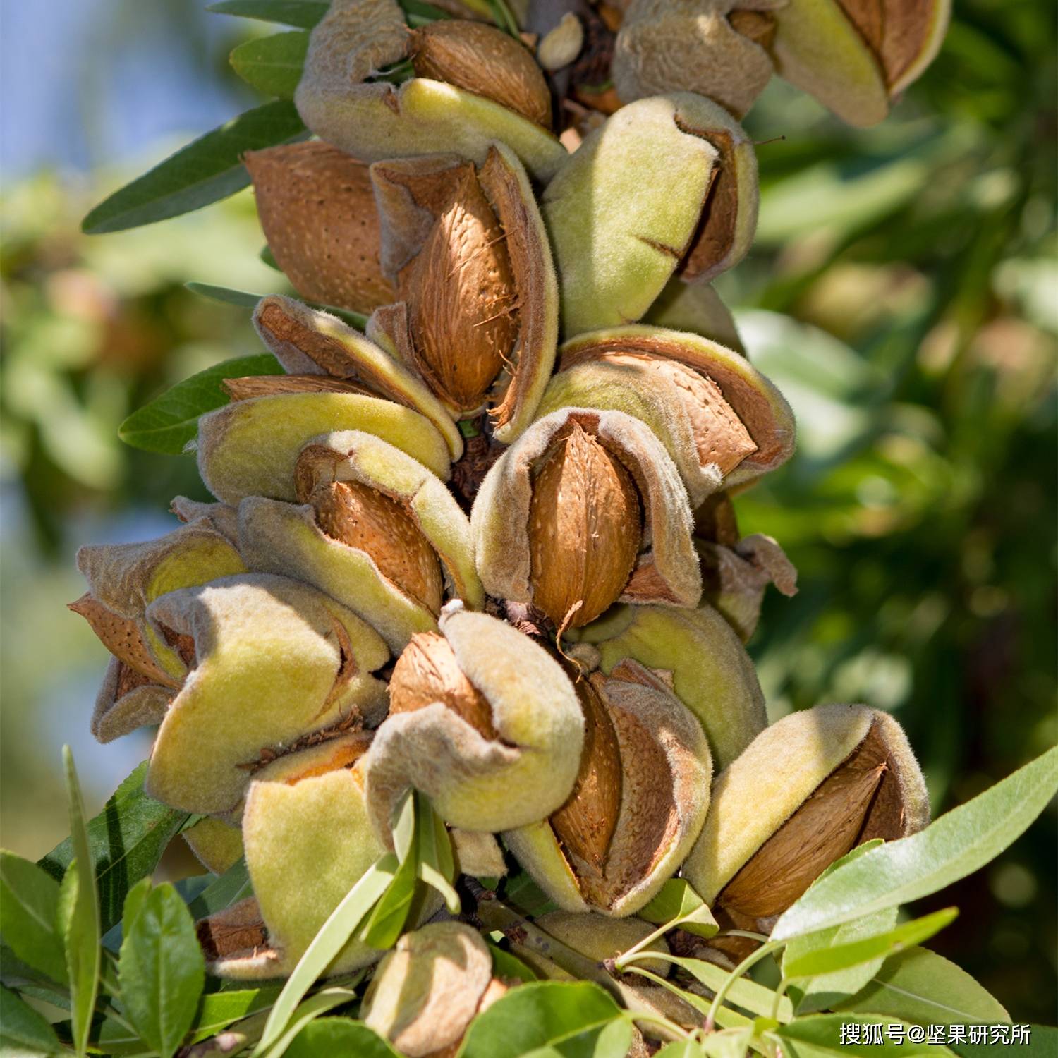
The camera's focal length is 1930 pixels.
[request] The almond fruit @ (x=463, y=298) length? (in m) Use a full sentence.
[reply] The estimated length of the almond fruit @ (x=463, y=298) is 0.037 m.
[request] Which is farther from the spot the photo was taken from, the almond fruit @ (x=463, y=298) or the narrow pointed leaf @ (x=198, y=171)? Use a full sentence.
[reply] Looking at the almond fruit @ (x=463, y=298) and the narrow pointed leaf @ (x=198, y=171), the one further back is the narrow pointed leaf.
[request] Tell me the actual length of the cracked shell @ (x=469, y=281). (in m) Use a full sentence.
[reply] End to end, the cracked shell @ (x=469, y=281) spans about 0.045 m.
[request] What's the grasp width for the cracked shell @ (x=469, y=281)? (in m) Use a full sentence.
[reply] The width of the cracked shell @ (x=469, y=281) is 0.028 m.
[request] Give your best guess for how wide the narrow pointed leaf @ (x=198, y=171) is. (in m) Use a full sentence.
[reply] The narrow pointed leaf @ (x=198, y=171) is roughly 0.011 m across.
